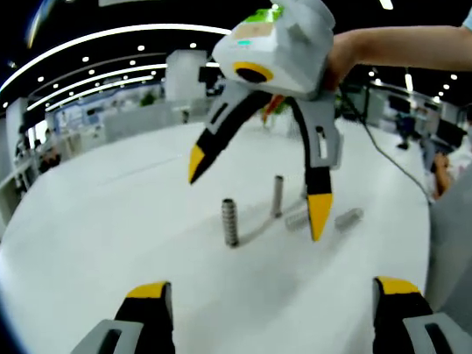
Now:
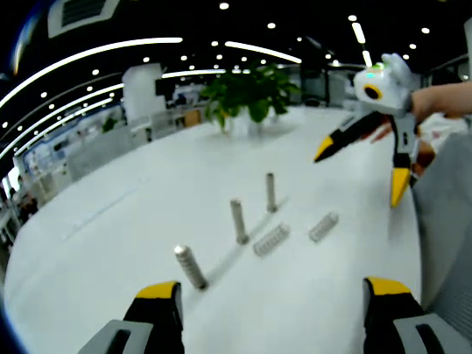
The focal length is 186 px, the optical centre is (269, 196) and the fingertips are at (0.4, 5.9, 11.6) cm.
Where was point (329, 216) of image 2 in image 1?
[355, 211]
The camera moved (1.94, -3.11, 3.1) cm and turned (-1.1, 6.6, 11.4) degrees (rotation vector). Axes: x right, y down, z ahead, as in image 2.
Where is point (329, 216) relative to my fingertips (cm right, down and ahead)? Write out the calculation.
Match in image 1: (355, 211)
Lens distortion: small
Corrected for the turn = (355, 211) rotated by (1.1, -6.6, -11.4) degrees = (331, 192)
Disparity in y = 192 - 216 = -24 px
Pixels from centre = 192 - 196 = -4 px
Depth = (focal length * move down - pixels from centre * move ahead) / disparity = (186 * (-3.11) - (-4) * 3.1) / (-24) = (-578.46 - (-12.4)) / (-24) = -566.06 / (-24) = 23.6 cm
Right of the camera ≈ 7.9 cm
Down from the camera ≈ 2.7 cm
From the fingertips = (right, down, depth) - fingertips = (7.9, 2.7, 23.6) - (0.4, 5.9, 11.6) = (7.5, -3.2, 12.0) cm
Between the fingers? no
